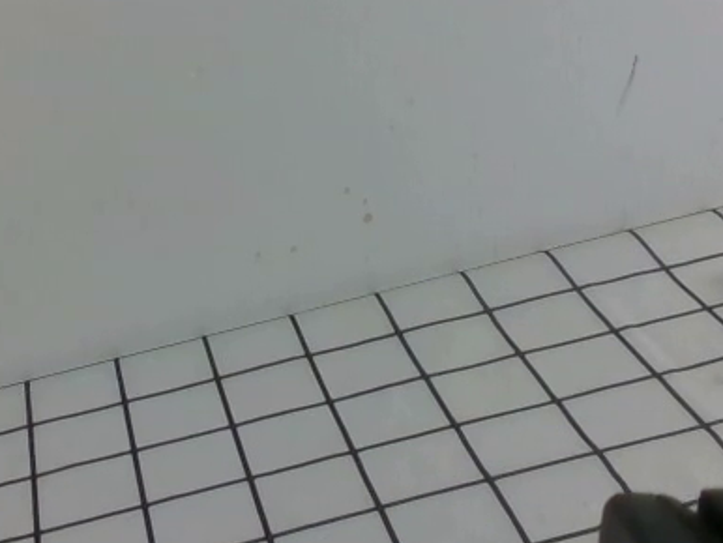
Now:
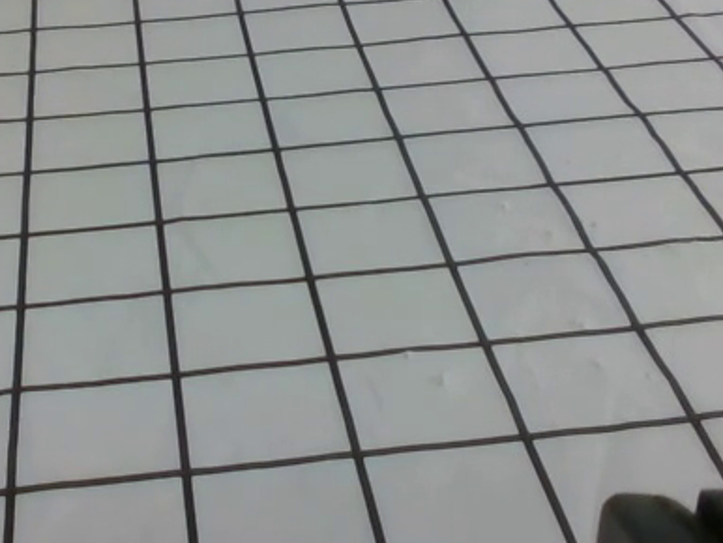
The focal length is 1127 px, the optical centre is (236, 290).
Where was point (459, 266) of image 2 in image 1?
out of view
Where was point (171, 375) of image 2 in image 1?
out of view
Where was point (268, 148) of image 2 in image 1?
[260, 533]
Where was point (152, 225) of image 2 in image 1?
out of view
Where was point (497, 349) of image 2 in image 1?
out of view
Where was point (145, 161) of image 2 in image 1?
out of view
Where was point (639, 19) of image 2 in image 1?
[579, 337]
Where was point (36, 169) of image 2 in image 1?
out of view
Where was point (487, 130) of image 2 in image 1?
[459, 484]
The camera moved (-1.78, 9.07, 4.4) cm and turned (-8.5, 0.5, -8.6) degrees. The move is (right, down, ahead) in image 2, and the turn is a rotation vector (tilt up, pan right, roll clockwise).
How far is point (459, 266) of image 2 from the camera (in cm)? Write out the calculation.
Match in image 1: out of view, so can't triangulate
Estimated depth ≈ 40.1 cm
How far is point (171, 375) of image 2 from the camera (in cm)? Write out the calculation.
Match in image 1: out of view, so can't triangulate
Estimated depth ≈ 36.5 cm
